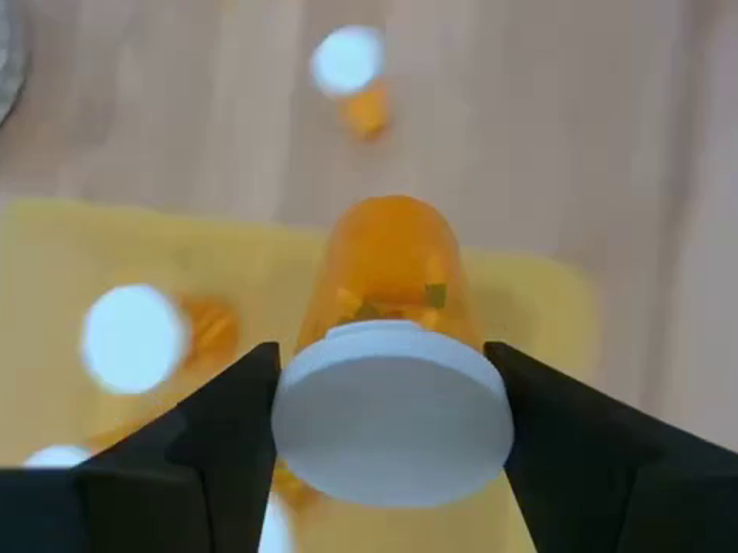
<question>Along the optical axis, what's the offset from point (231, 432) to point (371, 151)? Tell me briefly.</question>
<answer>Point (371, 151) sits 18.8 cm further back.</answer>
<question>Checking: how far is point (71, 126) from point (735, 280)? Tell me briefly.</question>
<answer>roughly 35.6 cm</answer>
<question>For the log: distance between point (239, 92) and point (661, 177)? Tell me briefly.</question>
<answer>21.6 cm</answer>
<question>Tell me if point (37, 195) is farther away than point (661, 177).</question>
<answer>yes</answer>
